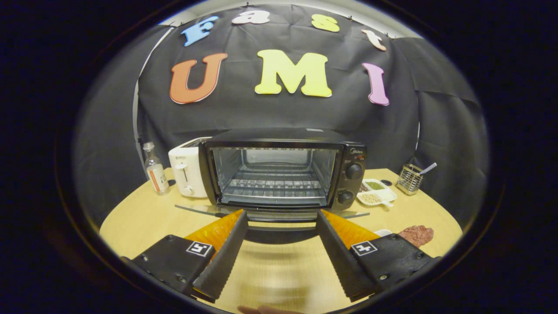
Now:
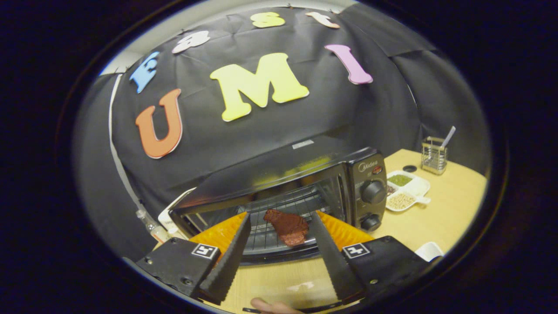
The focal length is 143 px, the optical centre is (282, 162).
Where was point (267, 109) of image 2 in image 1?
[293, 95]
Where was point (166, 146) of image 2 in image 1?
[193, 95]
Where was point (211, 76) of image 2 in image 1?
[258, 53]
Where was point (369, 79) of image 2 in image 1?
[386, 103]
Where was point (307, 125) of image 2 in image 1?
[318, 119]
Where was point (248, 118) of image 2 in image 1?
[275, 97]
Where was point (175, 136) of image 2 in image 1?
[206, 90]
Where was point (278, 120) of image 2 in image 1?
[298, 107]
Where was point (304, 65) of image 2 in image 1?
[337, 72]
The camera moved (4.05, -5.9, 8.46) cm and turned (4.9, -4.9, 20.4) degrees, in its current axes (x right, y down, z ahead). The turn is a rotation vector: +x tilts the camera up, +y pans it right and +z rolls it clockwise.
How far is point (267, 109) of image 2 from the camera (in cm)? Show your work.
In image 1: (293, 95)
Lens distortion: too large to triangulate
Depth ≈ 47.2 cm
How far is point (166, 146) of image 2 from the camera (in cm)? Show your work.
In image 1: (193, 95)
Lens distortion: too large to triangulate
Depth ≈ 44.1 cm
